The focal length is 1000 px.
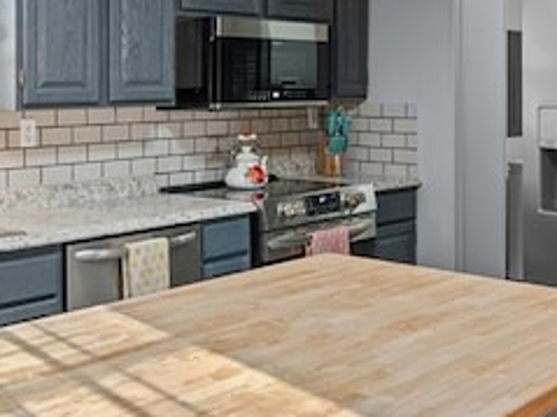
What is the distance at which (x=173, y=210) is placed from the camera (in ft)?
13.3

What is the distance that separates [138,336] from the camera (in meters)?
1.72

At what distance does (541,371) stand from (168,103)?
9.91 feet

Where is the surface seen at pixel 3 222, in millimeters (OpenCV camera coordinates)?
(-1030, 54, 3772)

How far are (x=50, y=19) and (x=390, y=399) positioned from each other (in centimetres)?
281

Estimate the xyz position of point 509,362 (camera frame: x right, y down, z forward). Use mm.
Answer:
(360, 240, 1557)

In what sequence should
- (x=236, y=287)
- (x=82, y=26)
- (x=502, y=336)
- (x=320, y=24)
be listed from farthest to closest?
(x=320, y=24) → (x=82, y=26) → (x=236, y=287) → (x=502, y=336)

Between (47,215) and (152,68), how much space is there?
30.1 inches

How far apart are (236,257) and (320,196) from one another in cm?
57

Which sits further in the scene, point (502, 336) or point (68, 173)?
point (68, 173)

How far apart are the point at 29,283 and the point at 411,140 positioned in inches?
98.9

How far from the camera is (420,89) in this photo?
5221 mm

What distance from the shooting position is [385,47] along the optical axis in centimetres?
536

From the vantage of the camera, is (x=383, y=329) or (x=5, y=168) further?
(x=5, y=168)

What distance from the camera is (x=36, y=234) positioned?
135 inches

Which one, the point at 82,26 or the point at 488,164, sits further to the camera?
the point at 488,164

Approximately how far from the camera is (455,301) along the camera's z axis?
1998 millimetres

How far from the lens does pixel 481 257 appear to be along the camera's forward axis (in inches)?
208

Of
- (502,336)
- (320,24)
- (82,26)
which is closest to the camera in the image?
(502,336)

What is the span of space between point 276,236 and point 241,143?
3.01 ft

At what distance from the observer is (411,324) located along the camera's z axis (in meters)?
1.80

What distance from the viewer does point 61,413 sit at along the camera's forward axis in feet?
4.31

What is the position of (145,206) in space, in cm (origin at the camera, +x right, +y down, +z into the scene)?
(-56, -1, 422)
